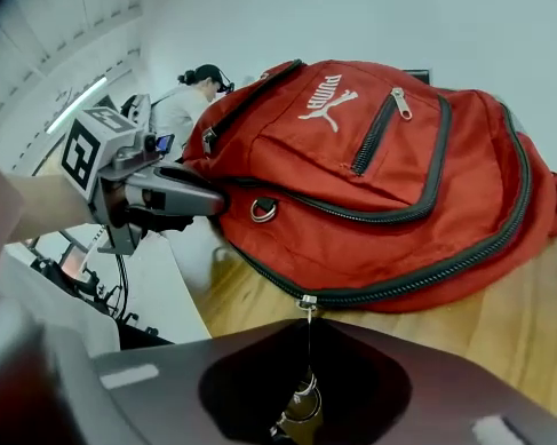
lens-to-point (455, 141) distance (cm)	12.7
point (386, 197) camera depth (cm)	12.8
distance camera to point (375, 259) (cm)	11.9
